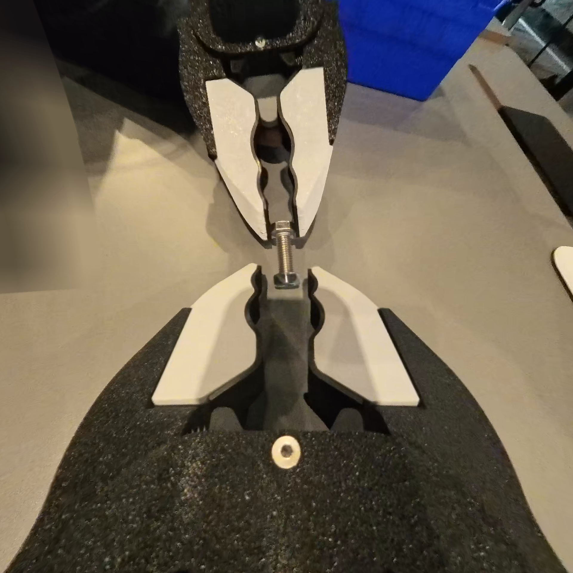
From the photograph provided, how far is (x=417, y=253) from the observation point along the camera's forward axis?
0.694 feet

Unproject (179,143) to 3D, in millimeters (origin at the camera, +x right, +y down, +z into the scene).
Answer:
(-92, -122, 206)

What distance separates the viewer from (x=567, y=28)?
3.071 m

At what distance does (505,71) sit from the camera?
18.12 inches

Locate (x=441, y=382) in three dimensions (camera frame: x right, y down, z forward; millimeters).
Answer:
(43, 26, 66)

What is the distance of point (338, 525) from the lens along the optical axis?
0.129 feet

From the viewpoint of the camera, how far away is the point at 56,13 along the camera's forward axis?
181 millimetres

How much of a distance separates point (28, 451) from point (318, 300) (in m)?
0.147

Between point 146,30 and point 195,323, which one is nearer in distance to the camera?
point 195,323

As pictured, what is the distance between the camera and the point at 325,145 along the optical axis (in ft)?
0.467

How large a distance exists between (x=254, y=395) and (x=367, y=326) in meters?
0.045

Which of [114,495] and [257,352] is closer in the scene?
[114,495]

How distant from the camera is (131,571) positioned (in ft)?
0.116

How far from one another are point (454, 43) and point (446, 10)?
0.036 meters

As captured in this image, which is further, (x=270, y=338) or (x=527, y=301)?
(x=527, y=301)

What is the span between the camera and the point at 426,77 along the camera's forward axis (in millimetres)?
305

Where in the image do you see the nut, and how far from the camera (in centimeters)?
(285,281), 14.8 centimeters
